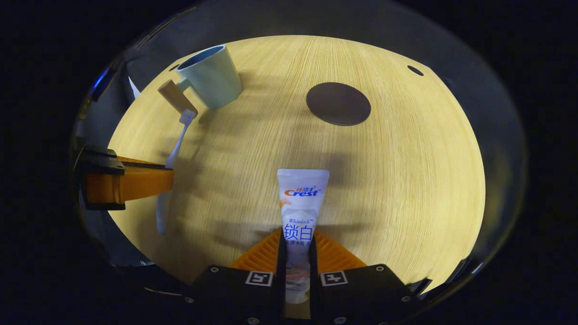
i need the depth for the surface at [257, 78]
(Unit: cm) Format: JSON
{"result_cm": 22.4}

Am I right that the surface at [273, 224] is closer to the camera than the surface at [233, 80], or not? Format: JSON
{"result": true}

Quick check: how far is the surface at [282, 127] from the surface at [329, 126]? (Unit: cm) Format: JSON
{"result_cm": 5.8}

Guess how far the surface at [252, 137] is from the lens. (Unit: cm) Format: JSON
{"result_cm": 17.9}

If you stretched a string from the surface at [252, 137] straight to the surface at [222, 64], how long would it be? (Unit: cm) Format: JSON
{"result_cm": 11.8}

